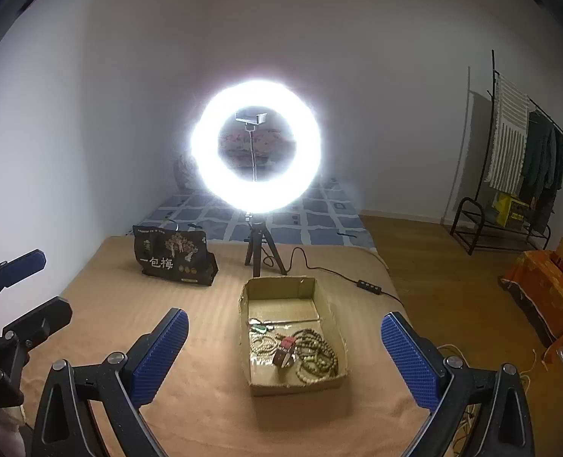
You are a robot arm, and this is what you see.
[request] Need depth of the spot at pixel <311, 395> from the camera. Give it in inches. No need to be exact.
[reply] Close to 13 in.
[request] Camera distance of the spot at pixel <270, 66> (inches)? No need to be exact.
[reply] It's about 55 in away.
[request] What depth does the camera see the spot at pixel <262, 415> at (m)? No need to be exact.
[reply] Maybe 0.29 m.
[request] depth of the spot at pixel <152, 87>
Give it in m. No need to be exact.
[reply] Around 0.85 m.
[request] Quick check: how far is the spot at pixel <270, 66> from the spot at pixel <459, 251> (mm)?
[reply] Looks like 1993 mm.
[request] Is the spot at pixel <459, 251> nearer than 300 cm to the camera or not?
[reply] Yes
